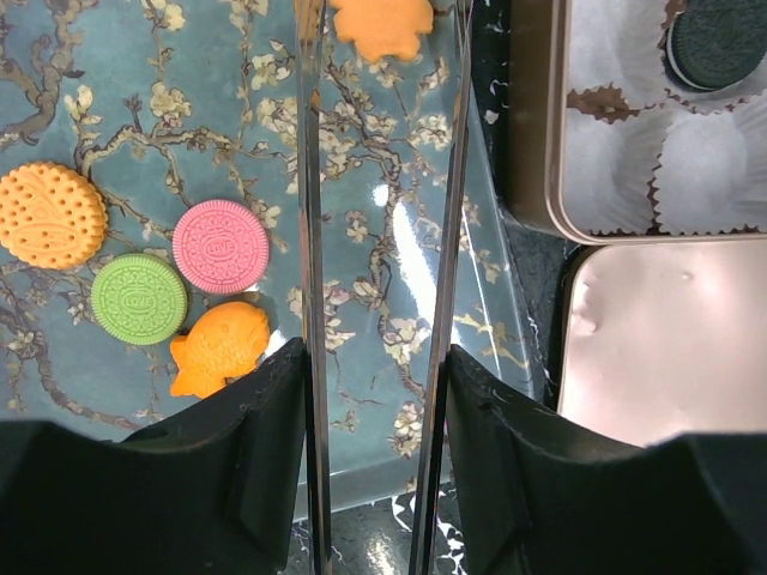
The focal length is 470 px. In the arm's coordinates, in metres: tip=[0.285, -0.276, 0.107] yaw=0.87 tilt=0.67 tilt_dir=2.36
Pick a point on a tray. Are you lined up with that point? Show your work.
Tray: at (163, 98)
Going straight down, the gripper lands at: (369, 295)
Gap right in the picture ≈ -0.093 m
Gap up in the picture ≈ 0.090 m
Picture right, in the arm's axes = (cos(yaw), sin(yaw)) = (cos(0.87), sin(0.87)) = (0.645, 0.764)
Picture up, in the arm's axes = (-sin(yaw), cos(yaw)) = (-0.764, 0.645)
Move = gap right × picture right + gap up × picture up = -0.093 × (0.645, 0.764) + 0.090 × (-0.764, 0.645) = (-0.129, -0.013) m
Target = tip + move = (0.285, -0.276) + (-0.129, -0.013) = (0.156, -0.289) m
Length of the move = √((-0.129)² + (-0.013)²) = 0.130 m
Lined up (within 0.02 m)? 0.130 ≥ 0.02, so no
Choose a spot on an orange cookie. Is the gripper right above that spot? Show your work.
Orange cookie: at (52, 209)
Going straight down, the gripper lands at: (369, 295)
Gap right in the picture ≈ -0.142 m
Gap up in the picture ≈ 0.041 m
Picture right, in the arm's axes = (cos(yaw), sin(yaw)) = (cos(0.87), sin(0.87)) = (0.645, 0.764)
Picture up, in the arm's axes = (-sin(yaw), cos(yaw)) = (-0.764, 0.645)
Move = gap right × picture right + gap up × picture up = -0.142 × (0.645, 0.764) + 0.041 × (-0.764, 0.645) = (-0.123, -0.082) m
Target = tip + move = (0.285, -0.276) + (-0.123, -0.082) = (0.162, -0.358) m
Length of the move = √((-0.123)² + (-0.082)²) = 0.148 m
Lined up (within 0.02 m)? 0.148 ≥ 0.02, so no
